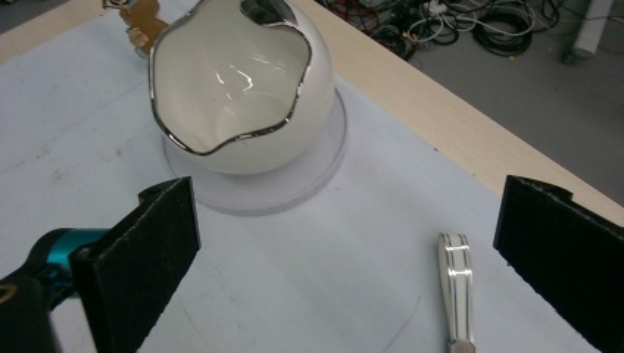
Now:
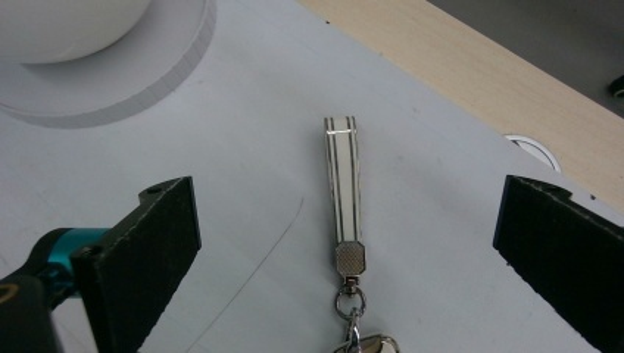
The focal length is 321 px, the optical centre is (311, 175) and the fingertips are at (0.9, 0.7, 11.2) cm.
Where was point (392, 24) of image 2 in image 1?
[482, 149]
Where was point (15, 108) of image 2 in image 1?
[212, 202]
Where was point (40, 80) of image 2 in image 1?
[233, 185]
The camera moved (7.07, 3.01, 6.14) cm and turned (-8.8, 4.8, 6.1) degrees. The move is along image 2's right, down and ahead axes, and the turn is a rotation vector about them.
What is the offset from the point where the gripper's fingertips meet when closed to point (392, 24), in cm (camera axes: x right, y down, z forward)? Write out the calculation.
Match in image 1: (482, 149)
Lens distortion: small
With the camera's turn undone = (482, 149) rotated by (8.8, -4.8, -6.1) degrees = (447, 84)
Shift in y = 84 - 24 = 60 px
Pixels from centre = 84 - 175 = -91 px
Depth = (focal length * move down - pixels from centre * move ahead) / shift = (321 * 3.01 - (-91) * 6.14) / 60 = (966.21 - (-558.74)) / 60 = 1524.95 / 60 = 25.4 cm
Right of the camera = (x - centre x) * depth / focal length = (392 - 311) * 25.4 / 321 = 6.4 cm
Down from the camera = (y - centre y) * depth / focal length = (24 - 175) * 25.4 / 321 = -11.9 cm
From the fingertips = (right, down, depth) - fingertips = (6.4, -11.9, 25.4) - (0.9, 0.7, 11.2) = (5.5, -12.6, 14.2) cm
Would closing now pinch that exact spot? no
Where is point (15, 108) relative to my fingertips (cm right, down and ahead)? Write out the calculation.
Match in image 1: (212, 202)
Lens distortion: small
With the camera's turn undone = (212, 202) rotated by (8.8, -4.8, -6.1) degrees = (183, 165)
Shift in x = 183 - 15 = 168 px
Pixels from centre = 183 - 311 = -128 px
Depth = (focal length * move right - pixels from centre * move ahead) / shift = (321 * 7.07 - (-128) * 6.14) / 168 = (2269.47 - (-785.92)) / 168 = 3055.39 / 168 = 18.2 cm
Right of the camera: about -17.0 cm
Down from the camera: about -3.9 cm
From the fingertips = (right, down, depth) - fingertips = (-17.0, -3.9, 18.2) - (0.9, 0.7, 11.2) = (-17.9, -4.6, 7.0) cm
Would closing now pinch that exact spot? no
